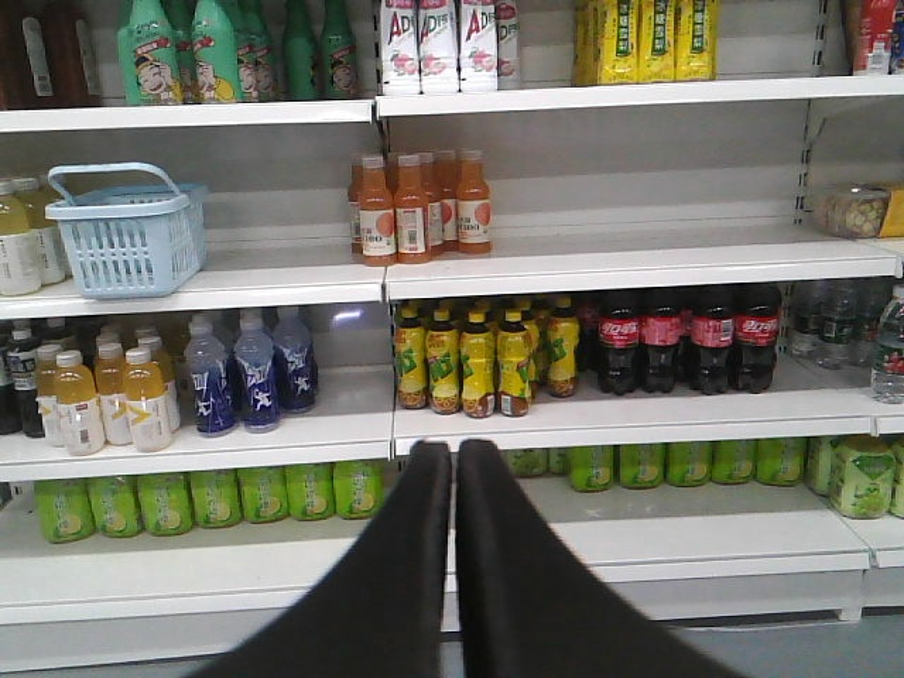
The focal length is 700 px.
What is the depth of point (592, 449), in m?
1.277
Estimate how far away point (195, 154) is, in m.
1.446
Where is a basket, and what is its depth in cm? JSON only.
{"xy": [133, 239], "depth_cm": 110.0}
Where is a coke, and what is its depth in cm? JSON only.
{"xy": [619, 321], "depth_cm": 115.4}
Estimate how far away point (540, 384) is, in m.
1.209
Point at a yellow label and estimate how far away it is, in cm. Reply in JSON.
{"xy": [657, 48], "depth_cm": 101.2}
